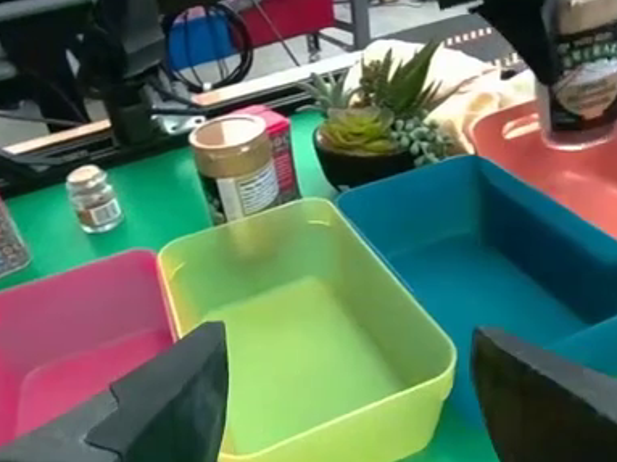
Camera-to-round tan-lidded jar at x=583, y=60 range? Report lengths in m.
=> 0.363 metres.
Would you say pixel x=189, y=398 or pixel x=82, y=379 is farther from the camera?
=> Pixel x=82, y=379.
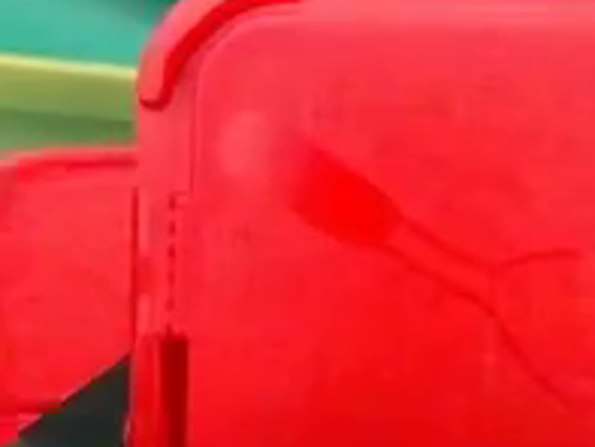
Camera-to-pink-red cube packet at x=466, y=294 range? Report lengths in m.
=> 0.068 metres.
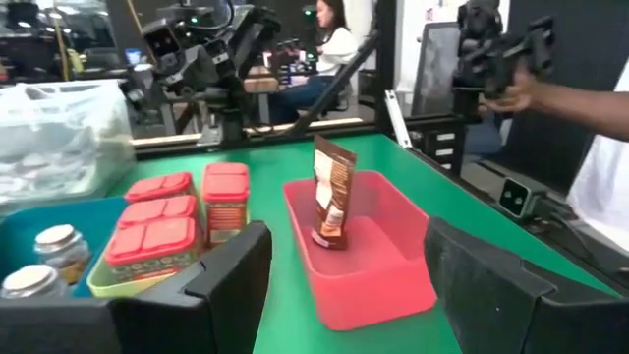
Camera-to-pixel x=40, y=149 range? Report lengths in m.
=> 0.464 metres.
